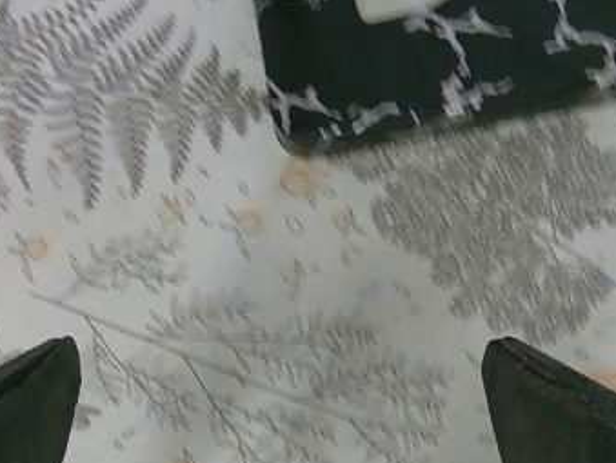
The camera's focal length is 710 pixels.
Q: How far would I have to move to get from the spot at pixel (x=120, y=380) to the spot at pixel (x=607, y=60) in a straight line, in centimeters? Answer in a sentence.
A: The segment joining the spot at pixel (x=120, y=380) and the spot at pixel (x=607, y=60) has a length of 21.4 centimeters.
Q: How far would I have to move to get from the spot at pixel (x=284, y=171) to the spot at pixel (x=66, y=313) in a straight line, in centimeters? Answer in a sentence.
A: The segment joining the spot at pixel (x=284, y=171) and the spot at pixel (x=66, y=313) has a length of 10.2 centimeters.
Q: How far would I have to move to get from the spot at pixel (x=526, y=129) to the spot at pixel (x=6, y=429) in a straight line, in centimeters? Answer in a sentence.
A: The segment joining the spot at pixel (x=526, y=129) and the spot at pixel (x=6, y=429) has a length of 22.5 centimeters.
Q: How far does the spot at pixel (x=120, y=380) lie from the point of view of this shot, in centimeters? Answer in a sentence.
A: The spot at pixel (x=120, y=380) appears at a camera distance of 26.5 centimeters.
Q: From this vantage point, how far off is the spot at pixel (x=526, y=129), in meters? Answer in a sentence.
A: The range from the camera to the spot at pixel (x=526, y=129) is 0.278 meters.
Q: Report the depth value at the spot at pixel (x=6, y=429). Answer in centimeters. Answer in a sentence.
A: The spot at pixel (x=6, y=429) lies at roughly 10.9 centimeters from the camera.
